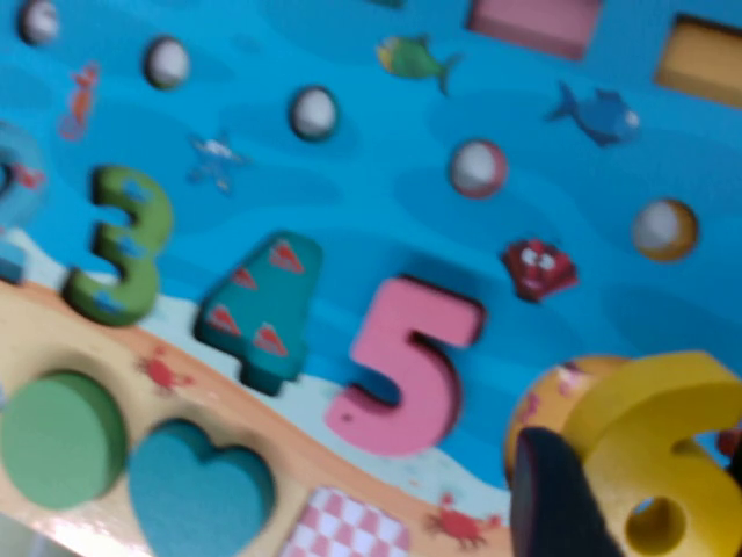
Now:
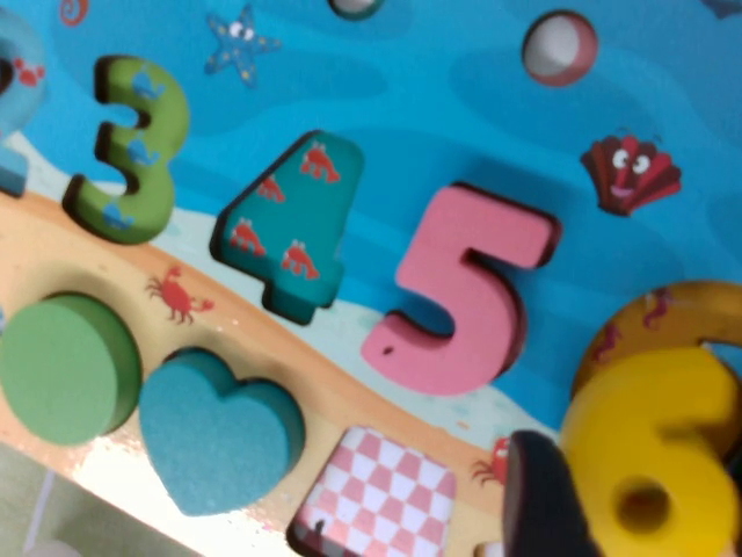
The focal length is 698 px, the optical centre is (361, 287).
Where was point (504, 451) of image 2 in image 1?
[451, 504]
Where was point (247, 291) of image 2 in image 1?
[224, 367]
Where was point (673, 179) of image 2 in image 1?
[571, 273]
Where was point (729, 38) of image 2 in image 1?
[613, 161]
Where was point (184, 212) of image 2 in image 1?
[169, 299]
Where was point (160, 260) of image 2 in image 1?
[146, 341]
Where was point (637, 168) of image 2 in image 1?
[542, 264]
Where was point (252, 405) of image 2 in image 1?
[229, 470]
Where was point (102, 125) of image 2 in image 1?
[95, 224]
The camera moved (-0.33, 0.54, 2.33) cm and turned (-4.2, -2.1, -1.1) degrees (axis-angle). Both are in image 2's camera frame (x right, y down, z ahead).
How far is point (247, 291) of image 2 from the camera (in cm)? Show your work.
Same point in image 1: (224, 367)
Lens distortion: small
Without the rotation = (224, 367) rotated by (4.2, 2.1, 1.1) degrees = (250, 313)
Parallax in y = 313 - 291 = 22 px
Pixels from centre = 313 - 287 = 26 px
Depth = (focal length * move down - pixels from centre * move ahead) / parallax = (698 * 0.54 - 26 * 2.33) / 22 = (376.92 - 60.58) / 22 = 316.34 / 22 = 14.4 cm
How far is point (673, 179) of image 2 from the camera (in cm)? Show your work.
Same point in image 1: (571, 273)
Lens distortion: small
Without the rotation = (571, 273) rotated by (4.2, 2.1, 1.1) degrees = (601, 226)
Parallax in x = 601 - 673 = -72 px
Pixels from centre = 601 - 361 = 240 px
Depth = (focal length * move right - pixels from centre * move ahead) / parallax = (698 * (-0.33) - 240 * 2.33) / (-72) = (-230.34 - 559.2) / (-72) = -789.54 / (-72) = 11.0 cm
